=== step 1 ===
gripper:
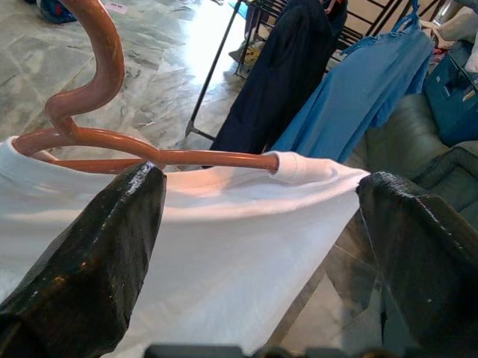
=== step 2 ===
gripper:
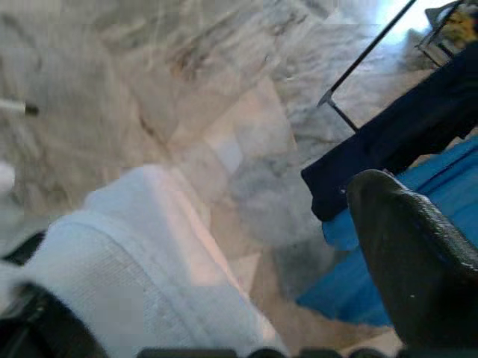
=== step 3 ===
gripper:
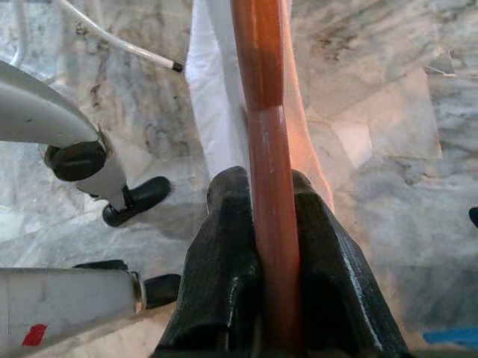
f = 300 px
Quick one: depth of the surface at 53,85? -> 97.5 cm
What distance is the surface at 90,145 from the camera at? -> 46.0 cm
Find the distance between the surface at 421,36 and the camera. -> 104.7 cm
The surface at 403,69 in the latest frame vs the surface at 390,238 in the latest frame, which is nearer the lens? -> the surface at 390,238 in the latest frame
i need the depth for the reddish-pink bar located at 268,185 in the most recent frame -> 5.9 cm
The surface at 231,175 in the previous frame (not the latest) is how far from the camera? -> 97.2 cm
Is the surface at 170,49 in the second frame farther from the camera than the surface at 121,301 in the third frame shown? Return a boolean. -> true
